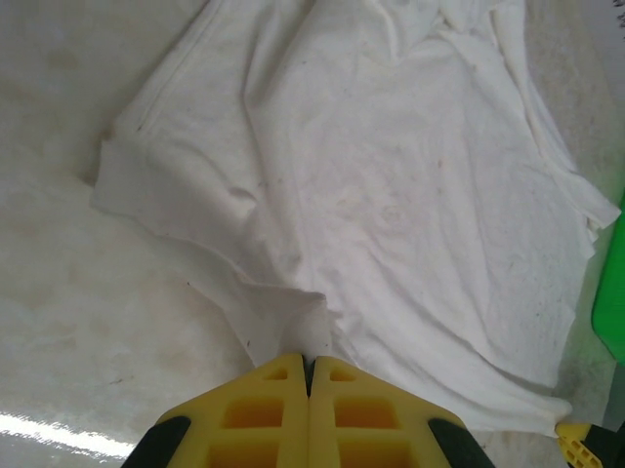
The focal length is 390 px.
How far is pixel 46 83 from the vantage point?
0.178m

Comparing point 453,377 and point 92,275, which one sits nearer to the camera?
point 92,275

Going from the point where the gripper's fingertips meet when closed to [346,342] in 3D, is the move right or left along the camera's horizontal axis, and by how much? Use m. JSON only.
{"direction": "right", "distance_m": 0.030}

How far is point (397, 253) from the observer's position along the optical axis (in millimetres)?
325

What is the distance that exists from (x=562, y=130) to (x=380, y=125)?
0.352 metres

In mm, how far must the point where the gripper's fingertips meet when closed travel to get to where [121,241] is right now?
148

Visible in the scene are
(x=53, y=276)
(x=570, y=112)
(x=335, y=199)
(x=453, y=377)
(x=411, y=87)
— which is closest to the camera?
(x=53, y=276)

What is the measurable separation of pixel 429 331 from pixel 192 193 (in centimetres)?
25.2

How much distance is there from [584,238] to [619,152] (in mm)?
198

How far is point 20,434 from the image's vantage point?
0.179 metres

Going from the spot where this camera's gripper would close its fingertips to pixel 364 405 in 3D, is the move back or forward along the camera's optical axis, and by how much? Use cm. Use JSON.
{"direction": "back", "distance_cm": 2.2}

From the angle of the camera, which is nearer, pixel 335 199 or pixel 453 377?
pixel 335 199

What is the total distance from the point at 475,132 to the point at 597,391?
0.547 meters

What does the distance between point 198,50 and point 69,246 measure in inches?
5.06

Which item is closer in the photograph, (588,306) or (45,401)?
(45,401)

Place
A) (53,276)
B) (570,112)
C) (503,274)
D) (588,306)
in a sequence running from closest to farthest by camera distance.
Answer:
(53,276), (503,274), (570,112), (588,306)

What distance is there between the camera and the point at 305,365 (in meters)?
0.088

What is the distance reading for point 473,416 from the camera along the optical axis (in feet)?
1.299

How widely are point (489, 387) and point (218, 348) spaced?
32.1cm

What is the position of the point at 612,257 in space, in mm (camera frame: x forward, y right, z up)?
(617, 498, -34)

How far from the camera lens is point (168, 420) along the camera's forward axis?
0.209 feet

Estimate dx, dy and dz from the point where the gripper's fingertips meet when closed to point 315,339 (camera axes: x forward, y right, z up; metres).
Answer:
(0.004, 0.002, 0.008)

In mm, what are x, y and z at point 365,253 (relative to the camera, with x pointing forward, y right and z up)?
(303, 47, -12)

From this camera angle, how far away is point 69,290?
188 mm

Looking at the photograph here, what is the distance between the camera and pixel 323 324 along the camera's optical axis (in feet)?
0.332

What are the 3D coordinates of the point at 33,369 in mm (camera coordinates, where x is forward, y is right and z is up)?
(181, -130, -63)

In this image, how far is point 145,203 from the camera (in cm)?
20.3
